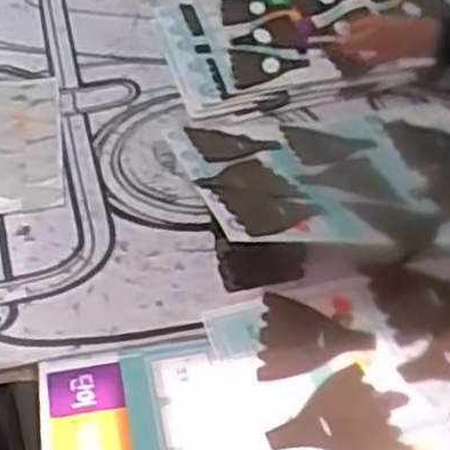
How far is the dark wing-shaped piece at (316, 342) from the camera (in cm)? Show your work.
Edges: (259, 338), (375, 338)
Real span ≈ 13.7 cm
Span in the image = 375 − 259 = 116 px
Focal length ≈ 830 px
Depth = focal length × real span ÷ span in the image = 830 × 13.7 ÷ 116 = 98.0 cm
